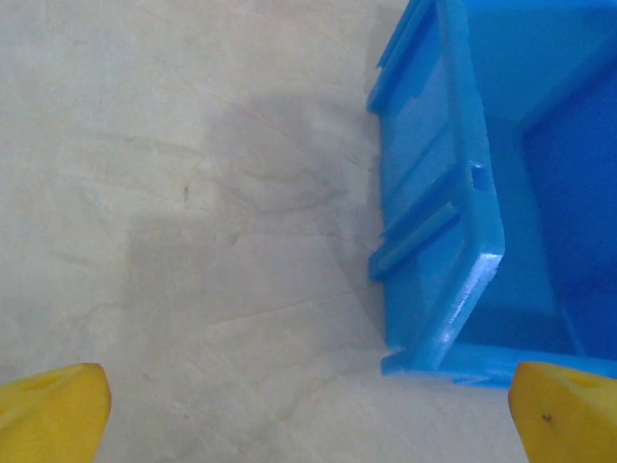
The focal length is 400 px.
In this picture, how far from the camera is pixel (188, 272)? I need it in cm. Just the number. 22.5
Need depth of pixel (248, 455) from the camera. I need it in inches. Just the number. 7.7
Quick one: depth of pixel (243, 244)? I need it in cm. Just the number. 24.1
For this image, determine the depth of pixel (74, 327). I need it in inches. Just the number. 7.8
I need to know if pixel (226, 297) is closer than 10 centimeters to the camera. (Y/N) N
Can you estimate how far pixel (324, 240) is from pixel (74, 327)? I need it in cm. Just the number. 14.7
